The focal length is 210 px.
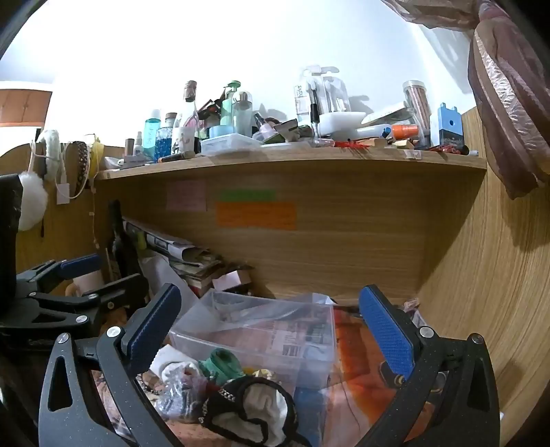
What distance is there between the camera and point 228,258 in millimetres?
552

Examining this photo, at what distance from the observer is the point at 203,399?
18.0cm

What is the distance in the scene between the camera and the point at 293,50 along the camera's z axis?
1.371 ft

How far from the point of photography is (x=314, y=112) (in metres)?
0.376

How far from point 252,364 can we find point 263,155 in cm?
29.0

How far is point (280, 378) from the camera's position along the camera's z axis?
0.859ft

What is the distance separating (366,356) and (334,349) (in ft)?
0.385

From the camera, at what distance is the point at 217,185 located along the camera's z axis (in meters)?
0.524

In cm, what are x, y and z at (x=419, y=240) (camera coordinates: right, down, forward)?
(34.4, 2.8, 40.0)

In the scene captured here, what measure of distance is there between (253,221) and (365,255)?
27.8cm

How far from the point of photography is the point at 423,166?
242 millimetres

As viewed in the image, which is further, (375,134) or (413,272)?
(413,272)

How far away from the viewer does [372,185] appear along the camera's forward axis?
0.416 meters

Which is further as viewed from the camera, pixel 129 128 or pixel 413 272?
pixel 129 128

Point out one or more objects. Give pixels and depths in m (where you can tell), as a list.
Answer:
- wooden shelf (292,157): 0.247 m
- green rolled cloth (222,364): 0.225 m
- clear plastic box (261,337)

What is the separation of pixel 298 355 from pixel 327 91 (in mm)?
526

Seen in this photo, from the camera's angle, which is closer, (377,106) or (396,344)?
(396,344)

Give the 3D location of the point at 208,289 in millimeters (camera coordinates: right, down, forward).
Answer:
(-150, 149, 487)
